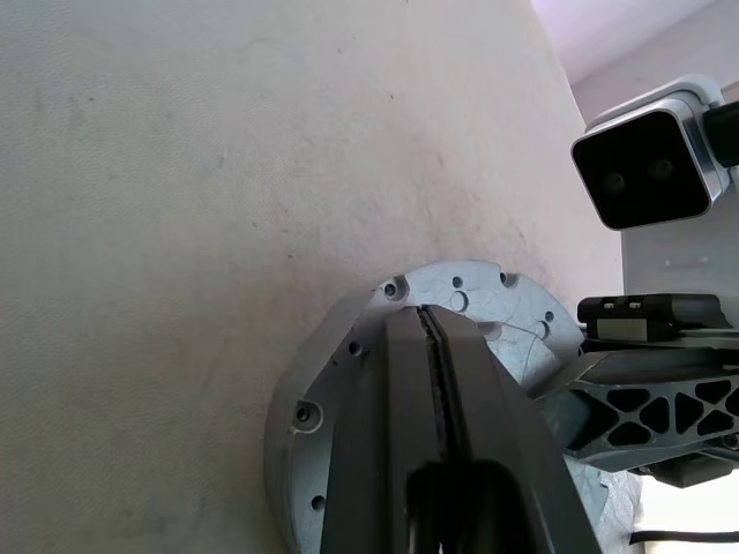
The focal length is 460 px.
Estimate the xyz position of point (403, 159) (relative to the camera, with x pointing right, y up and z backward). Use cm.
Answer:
(1.4, 5.5, -20.2)

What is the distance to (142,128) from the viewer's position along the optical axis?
4.55 inches

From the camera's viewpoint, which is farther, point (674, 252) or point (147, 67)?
point (674, 252)

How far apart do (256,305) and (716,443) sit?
0.125 meters

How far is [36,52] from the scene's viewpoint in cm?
10.2

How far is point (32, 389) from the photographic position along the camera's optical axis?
8.4cm

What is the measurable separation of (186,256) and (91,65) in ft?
0.171

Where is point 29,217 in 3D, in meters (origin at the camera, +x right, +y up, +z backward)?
(-0.069, 0.013, -0.092)

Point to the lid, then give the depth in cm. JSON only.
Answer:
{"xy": [491, 301], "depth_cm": 13.3}

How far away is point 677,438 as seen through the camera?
0.378 ft

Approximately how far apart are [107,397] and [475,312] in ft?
0.304

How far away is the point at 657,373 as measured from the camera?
119mm

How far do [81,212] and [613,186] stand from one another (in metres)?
0.160

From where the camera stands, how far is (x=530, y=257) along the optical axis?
267 mm

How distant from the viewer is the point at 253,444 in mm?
112

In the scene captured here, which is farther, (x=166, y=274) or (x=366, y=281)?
(x=366, y=281)

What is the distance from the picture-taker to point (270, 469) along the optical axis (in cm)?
10.9

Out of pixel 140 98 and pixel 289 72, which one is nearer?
pixel 140 98
